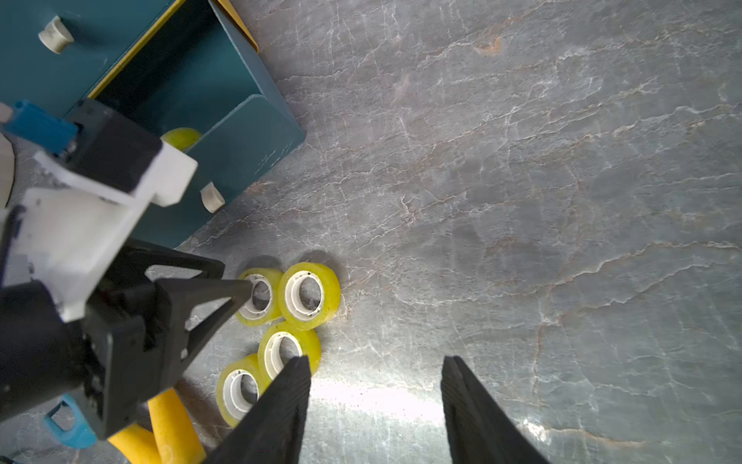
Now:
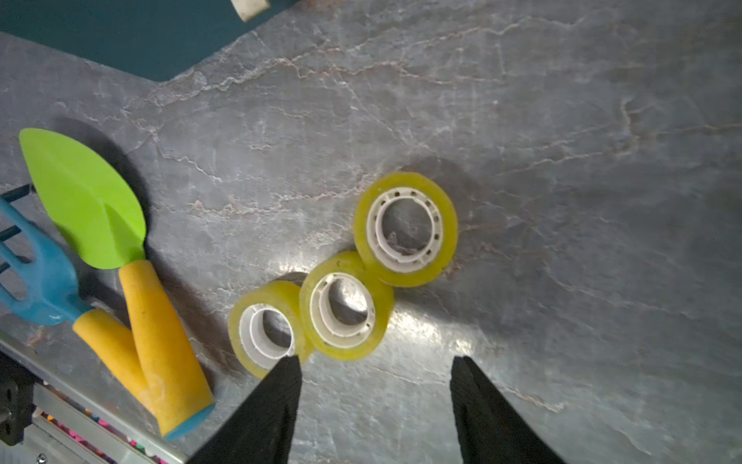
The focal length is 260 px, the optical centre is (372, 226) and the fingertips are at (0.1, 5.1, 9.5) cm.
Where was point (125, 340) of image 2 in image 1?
[145, 438]
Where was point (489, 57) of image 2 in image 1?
[338, 194]
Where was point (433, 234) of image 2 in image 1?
[324, 293]
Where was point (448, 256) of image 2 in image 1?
[338, 305]
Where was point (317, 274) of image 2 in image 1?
[266, 338]
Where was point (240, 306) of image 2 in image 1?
[223, 377]
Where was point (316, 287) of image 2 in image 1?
[267, 346]
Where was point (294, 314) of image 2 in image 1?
[256, 370]
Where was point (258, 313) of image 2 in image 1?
[236, 380]
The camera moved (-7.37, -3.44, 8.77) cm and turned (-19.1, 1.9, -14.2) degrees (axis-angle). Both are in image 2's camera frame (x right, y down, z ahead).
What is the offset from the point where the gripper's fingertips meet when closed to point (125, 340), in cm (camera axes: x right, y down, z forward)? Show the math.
Match in image 1: (145, 438)
Lens distortion: small, but non-square pixels can throw off triangulation
Depth by eye ≈ 17.3 cm
Right of the camera ≈ -16.5 cm
Down from the camera ≈ 7.1 cm
From the fingertips = (right, down, depth) - fingertips = (-16.5, 7.1, 17.3) - (0.1, 5.1, 9.5) = (-16.6, 2.0, 7.8) cm
Would the fingertips close on that exact spot? no
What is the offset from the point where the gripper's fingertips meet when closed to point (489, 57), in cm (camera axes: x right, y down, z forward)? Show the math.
Match in image 1: (338, 194)
Lens distortion: small
Without the rotation = (338, 194) rotated by (19.1, -1.9, 14.2) degrees = (346, 89)
Shift in x = 346 - 489 = -143 px
Pixels from centre = 346 - 372 = -26 px
Depth = (focal length · move right - pixels from centre · move ahead) / shift = (260 · (-7.37) - (-26) · 8.77) / (-143) = (-1916.2 - (-228.02)) / (-143) = -1688.18 / (-143) = 11.8 cm
Right of the camera ≈ 5.3 cm
Down from the camera ≈ -7.1 cm
From the fingertips = (right, down, depth) - fingertips = (5.3, -7.1, 11.8) - (0.1, 5.1, 9.5) = (5.2, -12.2, 2.3) cm
Would the fingertips close on that exact spot? no
